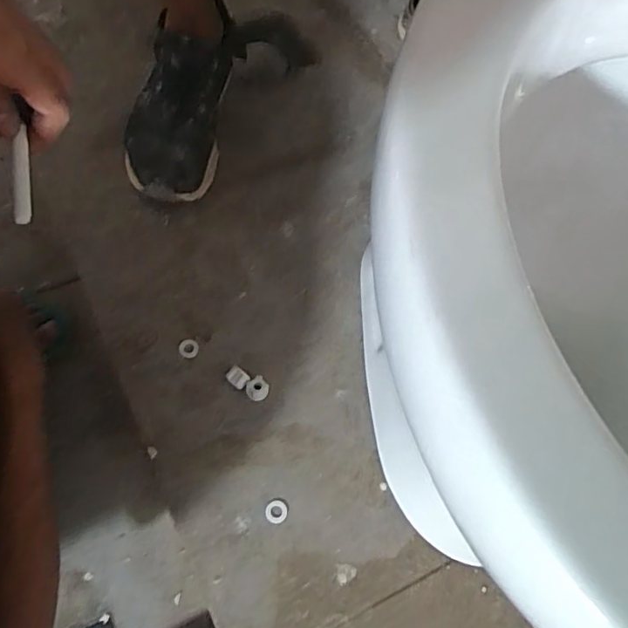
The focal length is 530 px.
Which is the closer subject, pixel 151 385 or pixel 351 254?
pixel 151 385

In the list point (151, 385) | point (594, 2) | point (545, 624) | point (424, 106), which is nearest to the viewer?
point (545, 624)

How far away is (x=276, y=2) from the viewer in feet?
2.755

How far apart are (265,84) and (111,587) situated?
2.230 feet

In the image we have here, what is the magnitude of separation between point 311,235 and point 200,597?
0.426m

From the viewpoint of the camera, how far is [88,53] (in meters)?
0.777

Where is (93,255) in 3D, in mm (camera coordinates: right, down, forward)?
(-270, -71, 637)

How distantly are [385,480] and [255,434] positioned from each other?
137 millimetres

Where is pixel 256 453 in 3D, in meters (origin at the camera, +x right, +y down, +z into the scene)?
(-0.058, 0.143, 0.534)

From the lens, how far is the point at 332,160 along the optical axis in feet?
2.340

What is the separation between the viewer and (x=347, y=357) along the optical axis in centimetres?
58.7

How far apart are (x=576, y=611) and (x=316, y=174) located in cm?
58.5

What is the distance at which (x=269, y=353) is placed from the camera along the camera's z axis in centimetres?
57.7

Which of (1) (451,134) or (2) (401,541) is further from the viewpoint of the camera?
(2) (401,541)

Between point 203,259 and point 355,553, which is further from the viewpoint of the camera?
point 203,259

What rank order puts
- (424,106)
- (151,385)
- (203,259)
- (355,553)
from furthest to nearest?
(203,259) > (151,385) > (355,553) > (424,106)

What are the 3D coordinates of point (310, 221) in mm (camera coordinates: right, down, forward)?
(-5, -113, 666)

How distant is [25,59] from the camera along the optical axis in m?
0.273

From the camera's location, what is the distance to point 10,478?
516mm

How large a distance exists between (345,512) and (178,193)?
0.401 meters

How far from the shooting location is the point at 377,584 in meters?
0.491

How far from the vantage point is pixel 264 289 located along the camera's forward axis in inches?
24.36

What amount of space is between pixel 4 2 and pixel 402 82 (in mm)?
203
